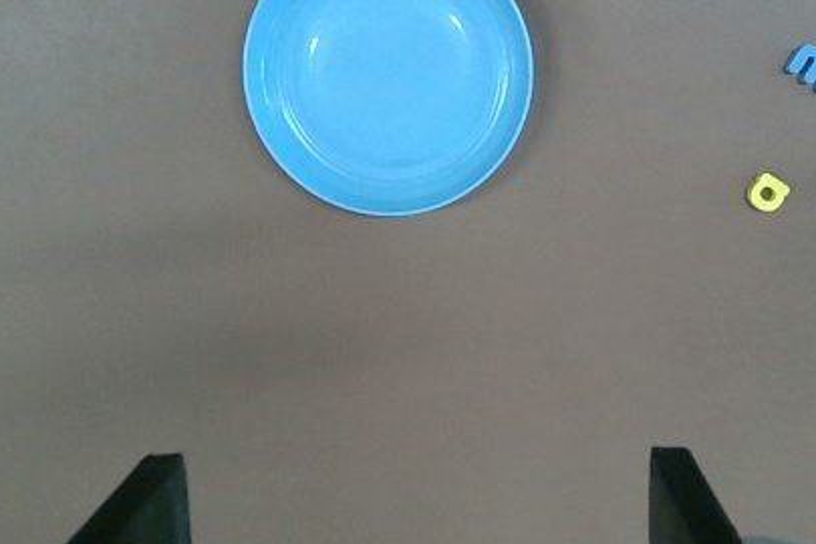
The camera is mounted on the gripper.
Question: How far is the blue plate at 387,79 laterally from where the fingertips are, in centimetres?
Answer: Looks like 5.0cm to the left.

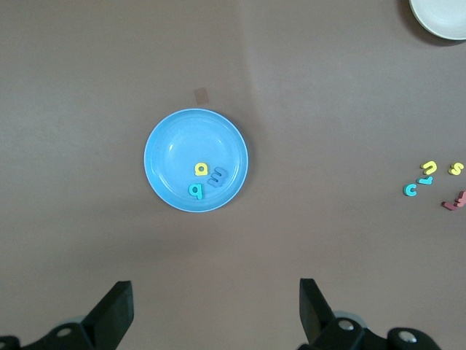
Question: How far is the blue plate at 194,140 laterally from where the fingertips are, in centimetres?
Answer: Looks like 6.9cm to the left.

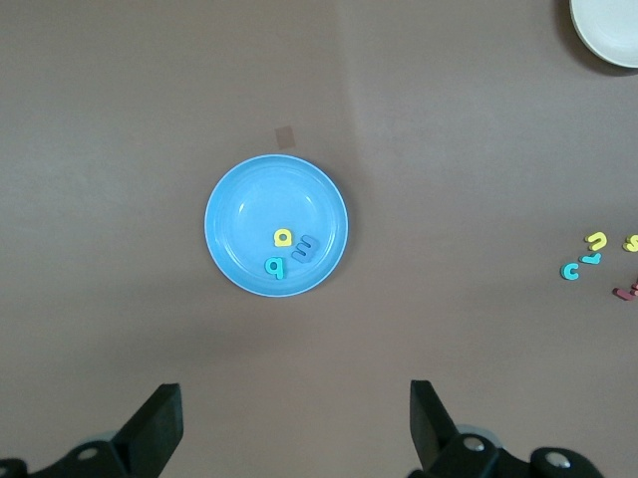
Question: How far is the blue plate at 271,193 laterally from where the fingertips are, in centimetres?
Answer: Looks like 6.2cm to the left.

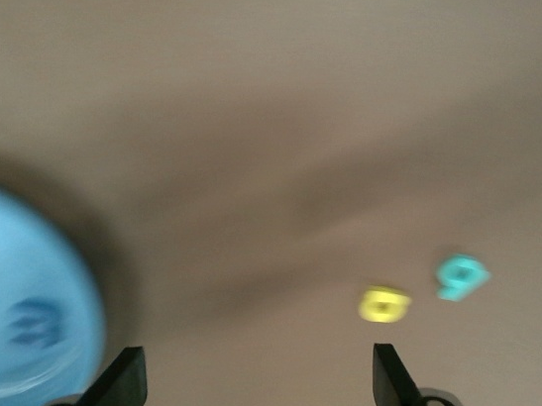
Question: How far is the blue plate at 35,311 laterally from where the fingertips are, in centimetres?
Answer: Looks like 15.5cm to the left.

